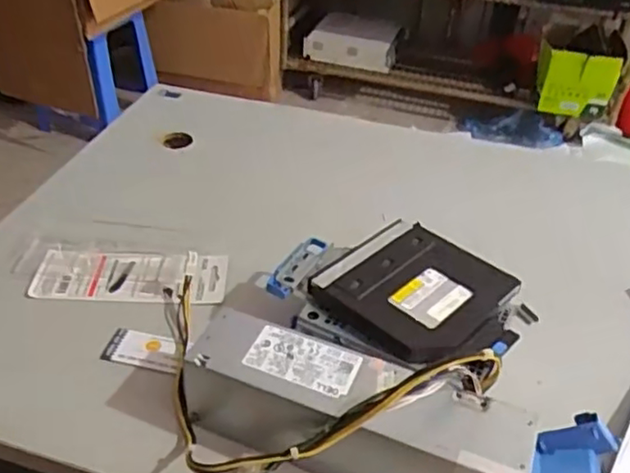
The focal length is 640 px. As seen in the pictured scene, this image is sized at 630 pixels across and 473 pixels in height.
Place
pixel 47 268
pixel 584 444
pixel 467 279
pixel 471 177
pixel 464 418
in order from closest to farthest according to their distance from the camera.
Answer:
1. pixel 464 418
2. pixel 584 444
3. pixel 467 279
4. pixel 47 268
5. pixel 471 177

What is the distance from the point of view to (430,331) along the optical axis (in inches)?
19.88

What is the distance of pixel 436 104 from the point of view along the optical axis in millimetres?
2815

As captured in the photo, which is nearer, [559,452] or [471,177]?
[559,452]

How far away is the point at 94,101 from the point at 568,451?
2.545 metres

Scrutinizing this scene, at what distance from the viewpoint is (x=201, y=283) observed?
637 millimetres

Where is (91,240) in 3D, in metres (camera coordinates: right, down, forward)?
(-0.244, 0.004, 0.686)

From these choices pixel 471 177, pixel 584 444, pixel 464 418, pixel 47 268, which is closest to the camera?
pixel 464 418

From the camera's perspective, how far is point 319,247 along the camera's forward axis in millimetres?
598

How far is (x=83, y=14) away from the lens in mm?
2489

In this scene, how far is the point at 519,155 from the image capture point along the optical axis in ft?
2.922

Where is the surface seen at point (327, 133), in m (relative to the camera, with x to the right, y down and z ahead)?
(0.016, -0.143, 0.891)

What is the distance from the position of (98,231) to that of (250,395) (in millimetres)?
292

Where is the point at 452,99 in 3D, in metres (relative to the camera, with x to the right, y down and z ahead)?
(0.584, -0.583, 2.756)

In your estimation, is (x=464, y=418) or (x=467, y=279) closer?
(x=464, y=418)

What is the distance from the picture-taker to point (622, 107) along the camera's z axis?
2.566 m

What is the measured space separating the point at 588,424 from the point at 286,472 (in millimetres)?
224

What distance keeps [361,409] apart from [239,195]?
0.564 meters

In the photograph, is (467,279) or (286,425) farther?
(467,279)

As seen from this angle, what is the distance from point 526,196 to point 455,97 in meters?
1.921

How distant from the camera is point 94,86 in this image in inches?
105.73

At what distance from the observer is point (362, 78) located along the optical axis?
2.893m

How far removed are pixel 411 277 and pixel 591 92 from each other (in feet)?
6.934
